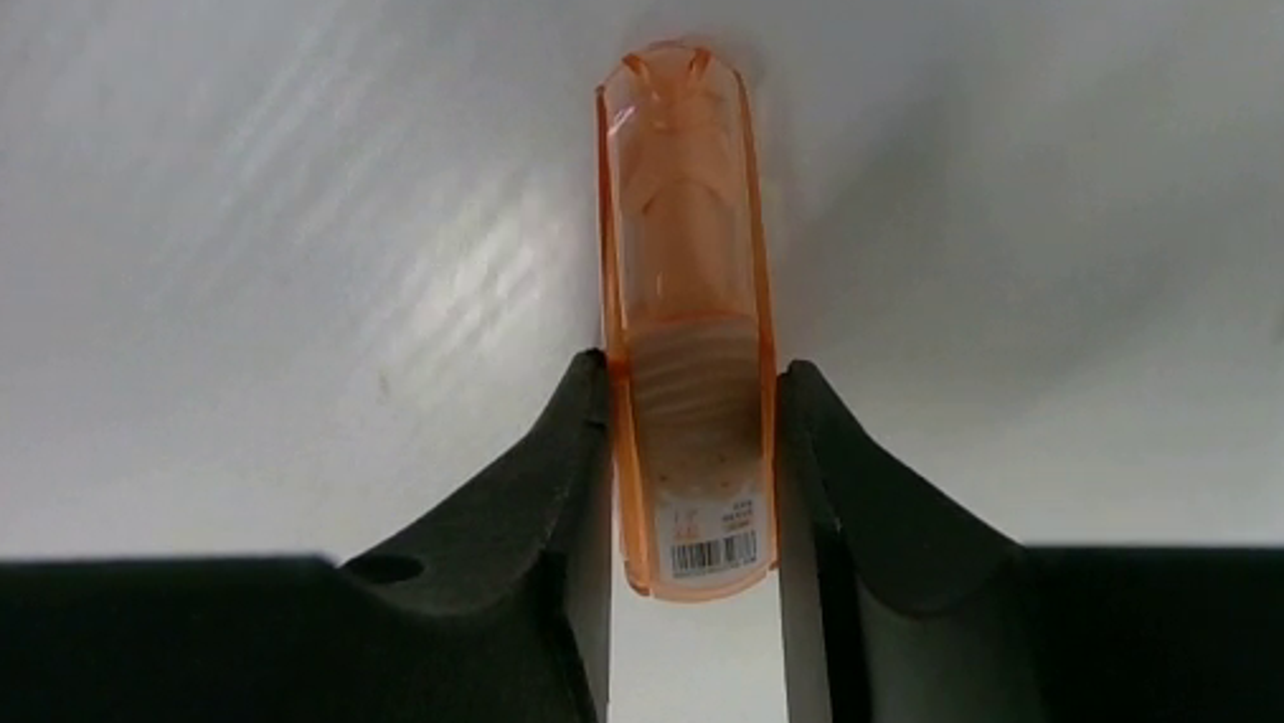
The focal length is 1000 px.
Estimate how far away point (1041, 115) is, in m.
0.142
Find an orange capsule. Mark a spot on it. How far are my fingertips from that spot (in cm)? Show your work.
Where the fingertips would meet: at (699, 380), depth ~ 14.9 cm
Orange capsule: at (686, 249), depth ~ 13.1 cm
Ahead = object depth - fingertip depth = 13.1 - 14.9 = -1.8 cm
Right of the fingertips ~ -0.1 cm
Down from the fingertips ~ -2.0 cm
Straight-line distance = sqrt(ahead**2 + right**2 + down**2) = sqrt((-1.8)**2 + (-0.1)**2 + (-2.0)**2) = 2.7 cm
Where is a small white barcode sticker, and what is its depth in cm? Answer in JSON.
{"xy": [714, 554], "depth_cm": 14.0}
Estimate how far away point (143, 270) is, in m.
0.150
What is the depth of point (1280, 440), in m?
0.162
